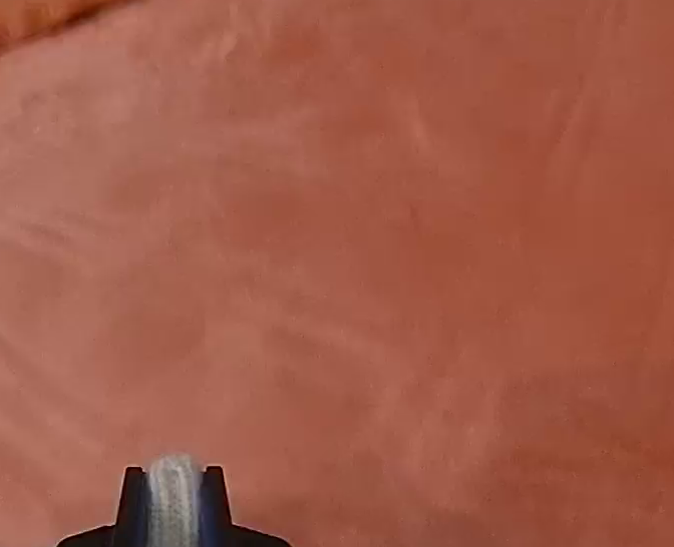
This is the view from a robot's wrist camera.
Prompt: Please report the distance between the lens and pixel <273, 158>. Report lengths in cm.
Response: Approximately 34.1 cm.

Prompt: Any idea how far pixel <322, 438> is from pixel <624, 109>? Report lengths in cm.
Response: Approximately 25.0 cm.

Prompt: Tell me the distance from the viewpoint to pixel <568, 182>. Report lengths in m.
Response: Approximately 0.280 m.

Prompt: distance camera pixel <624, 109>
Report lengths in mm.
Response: Approximately 315 mm.

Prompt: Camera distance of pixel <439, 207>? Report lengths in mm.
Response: Approximately 284 mm.

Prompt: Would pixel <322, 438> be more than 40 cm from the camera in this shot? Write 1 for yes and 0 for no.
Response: 0

